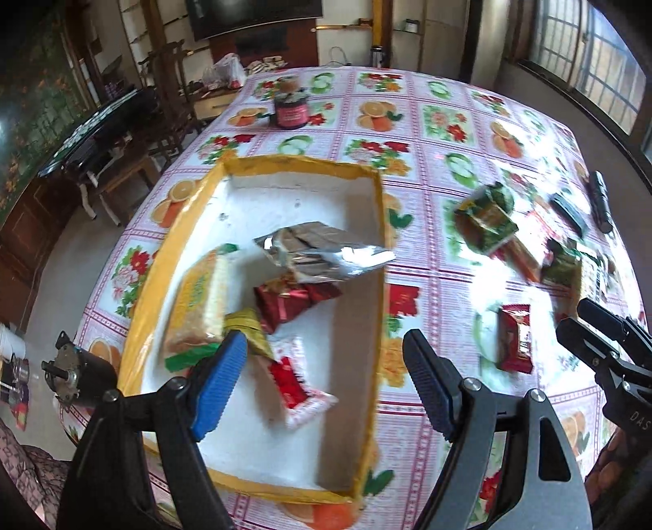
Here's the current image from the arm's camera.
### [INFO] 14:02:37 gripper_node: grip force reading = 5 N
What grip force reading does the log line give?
5 N

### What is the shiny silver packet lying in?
It is in the shallow white box with yellow edges.

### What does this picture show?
Robot grippers reach over a table with a fruit-and-flower patterned cloth, where several snack packets lie in and around a shallow open box.

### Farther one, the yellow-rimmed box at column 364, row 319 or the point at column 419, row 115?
Of the yellow-rimmed box at column 364, row 319 and the point at column 419, row 115, the one with the larger depth is the point at column 419, row 115.

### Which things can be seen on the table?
A shallow box, several colourful wrapped packets, a small jar with a red label and some dark handheld objects are on the table.

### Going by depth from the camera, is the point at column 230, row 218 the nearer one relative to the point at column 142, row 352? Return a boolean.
false

